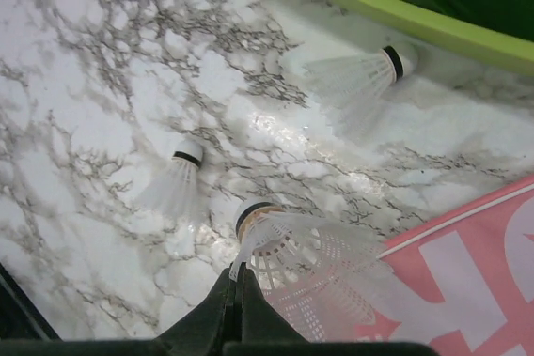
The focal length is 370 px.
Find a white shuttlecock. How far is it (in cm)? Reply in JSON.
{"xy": [349, 85], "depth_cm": 30.6}
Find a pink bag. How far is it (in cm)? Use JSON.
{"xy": [472, 298], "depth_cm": 23.8}
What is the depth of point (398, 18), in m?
0.218
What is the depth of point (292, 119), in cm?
32.7
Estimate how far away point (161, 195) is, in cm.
38.4
